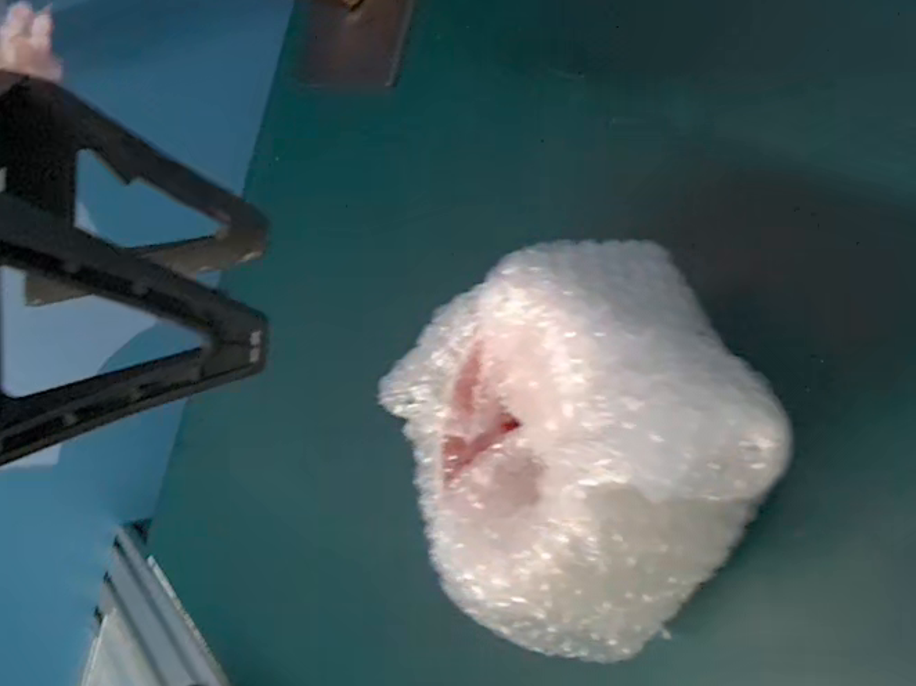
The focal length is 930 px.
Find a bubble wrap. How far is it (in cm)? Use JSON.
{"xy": [598, 433], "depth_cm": 24.7}
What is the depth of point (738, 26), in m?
0.37
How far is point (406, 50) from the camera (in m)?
0.56
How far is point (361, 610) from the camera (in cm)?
49.7
